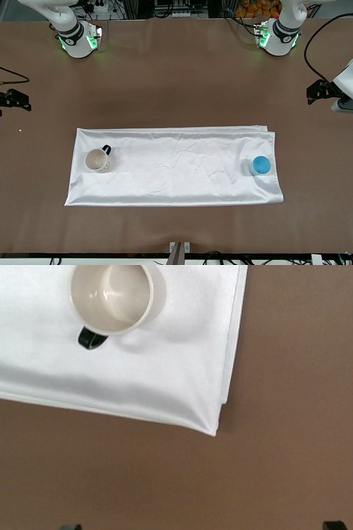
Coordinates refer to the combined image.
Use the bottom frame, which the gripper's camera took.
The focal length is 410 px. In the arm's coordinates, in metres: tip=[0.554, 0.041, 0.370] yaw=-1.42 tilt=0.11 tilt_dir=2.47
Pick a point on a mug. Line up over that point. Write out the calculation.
Mug: at (112, 289)
Going straight down, the gripper lands at: (243, 371)
Offset right in the picture ≈ -0.164 m
Offset up in the picture ≈ 0.106 m
Picture right, in the arm's axes = (cos(yaw), sin(yaw)) = (cos(-1.42), sin(-1.42)) = (0.150, -0.989)
Picture up, in the arm's axes = (-sin(yaw), cos(yaw)) = (0.989, 0.150)
Move = offset right * picture right + offset up * picture up = -0.164 * (0.150, -0.989) + 0.106 * (0.989, 0.150) = (0.080, 0.178) m
New position = tip + move = (0.554, 0.041) + (0.080, 0.178) = (0.634, 0.219) m
Distance to move = sqrt(0.080^2 + 0.178^2) = 0.195 m
Lined up already (within 0.02 m)? 0.195 >= 0.02, so no
